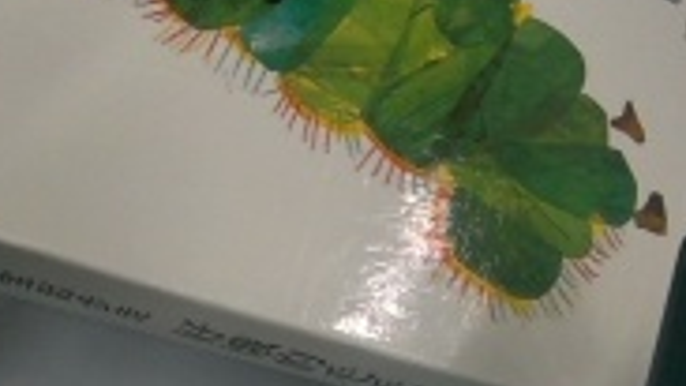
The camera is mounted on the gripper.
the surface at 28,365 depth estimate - 0.11 m
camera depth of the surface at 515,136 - 0.11 m
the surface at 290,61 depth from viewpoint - 0.10 m
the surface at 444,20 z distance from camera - 0.11 m
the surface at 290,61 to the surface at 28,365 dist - 0.06 m
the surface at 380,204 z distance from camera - 0.10 m
